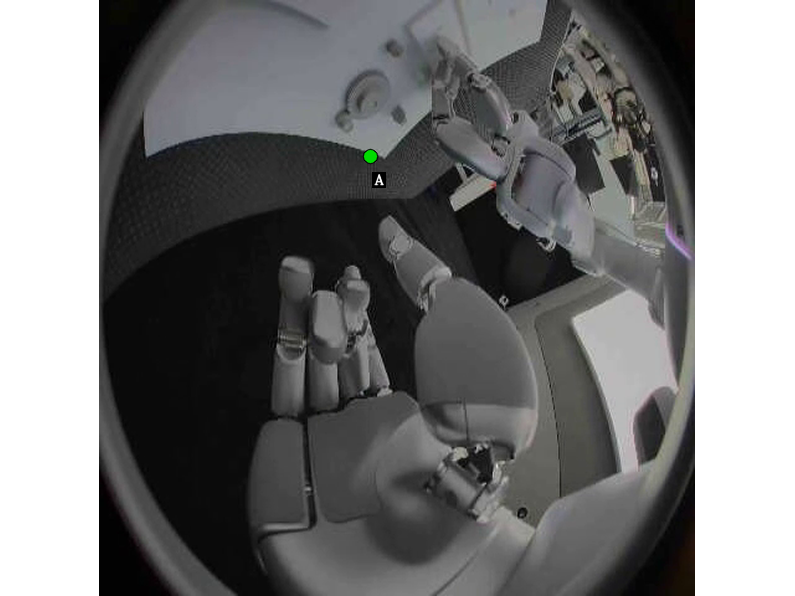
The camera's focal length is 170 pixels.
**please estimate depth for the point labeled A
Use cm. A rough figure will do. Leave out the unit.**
29

